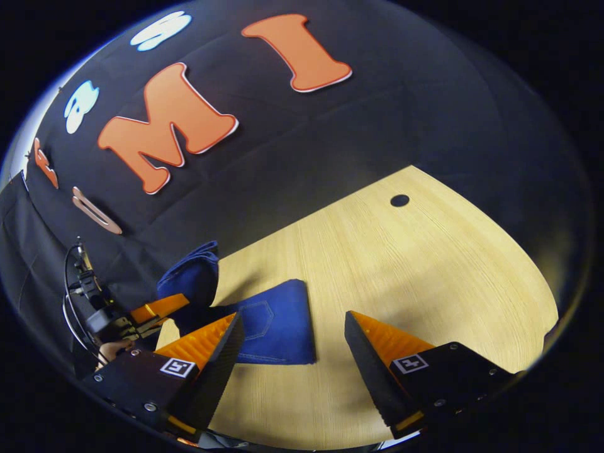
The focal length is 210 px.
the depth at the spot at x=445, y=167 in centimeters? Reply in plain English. Roughly 51.3 cm.
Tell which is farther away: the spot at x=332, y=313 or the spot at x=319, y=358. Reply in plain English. That would be the spot at x=332, y=313.
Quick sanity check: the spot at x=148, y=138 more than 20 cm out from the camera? yes
